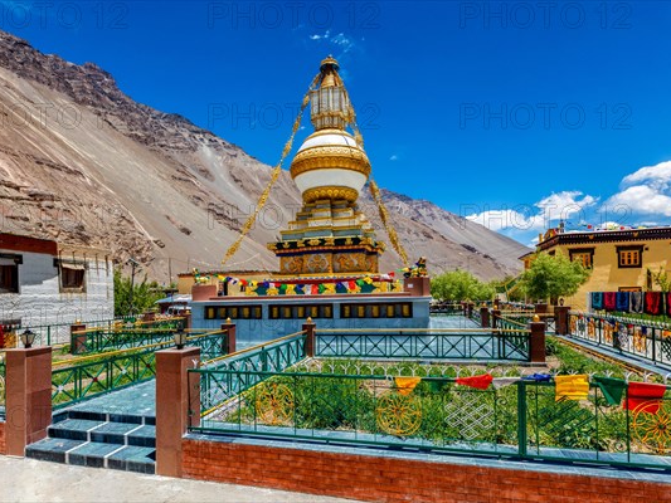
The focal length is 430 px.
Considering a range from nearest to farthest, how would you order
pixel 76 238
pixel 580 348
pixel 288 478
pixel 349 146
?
1. pixel 288 478
2. pixel 580 348
3. pixel 349 146
4. pixel 76 238

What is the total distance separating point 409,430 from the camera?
689cm

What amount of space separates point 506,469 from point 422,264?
512 inches

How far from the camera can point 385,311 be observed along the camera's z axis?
1843 centimetres

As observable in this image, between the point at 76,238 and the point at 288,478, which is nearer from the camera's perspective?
the point at 288,478

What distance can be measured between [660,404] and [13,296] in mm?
25142

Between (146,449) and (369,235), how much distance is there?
17.4m

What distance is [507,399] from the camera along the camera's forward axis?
8441mm

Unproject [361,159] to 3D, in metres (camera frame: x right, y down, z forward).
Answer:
(1.55, -5.40, 25.10)

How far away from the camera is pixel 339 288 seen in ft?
62.1

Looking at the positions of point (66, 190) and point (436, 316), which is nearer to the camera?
point (436, 316)

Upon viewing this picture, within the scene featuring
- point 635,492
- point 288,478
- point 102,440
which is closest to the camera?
point 635,492

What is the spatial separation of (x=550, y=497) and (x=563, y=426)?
1515mm

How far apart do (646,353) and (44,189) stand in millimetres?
87967

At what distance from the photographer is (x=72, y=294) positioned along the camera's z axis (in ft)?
78.9

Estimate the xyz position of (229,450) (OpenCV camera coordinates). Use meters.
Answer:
(-1.69, 3.20, 6.86)

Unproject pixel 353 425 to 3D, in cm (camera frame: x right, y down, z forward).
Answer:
(31, 306, 753)

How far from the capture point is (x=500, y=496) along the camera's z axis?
5851 millimetres

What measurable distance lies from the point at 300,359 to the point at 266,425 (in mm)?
6570

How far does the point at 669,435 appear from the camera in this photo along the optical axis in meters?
6.01

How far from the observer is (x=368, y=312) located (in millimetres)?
18546

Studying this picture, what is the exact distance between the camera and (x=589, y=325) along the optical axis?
18235 mm

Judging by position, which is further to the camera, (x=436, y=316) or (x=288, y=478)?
(x=436, y=316)
